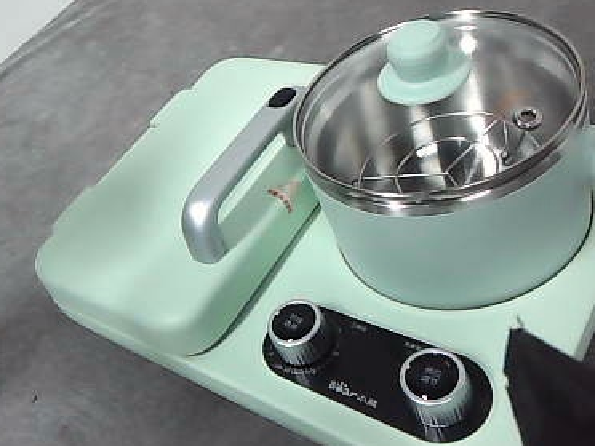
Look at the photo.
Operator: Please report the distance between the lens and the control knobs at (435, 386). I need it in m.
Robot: 0.370
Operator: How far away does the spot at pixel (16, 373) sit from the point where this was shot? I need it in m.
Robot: 0.562
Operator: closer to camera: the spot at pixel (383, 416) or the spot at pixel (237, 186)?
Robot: spot at pixel (383, 416)
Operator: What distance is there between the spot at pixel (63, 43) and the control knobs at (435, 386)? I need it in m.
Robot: 0.777
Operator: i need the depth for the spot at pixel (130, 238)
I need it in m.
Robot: 0.490
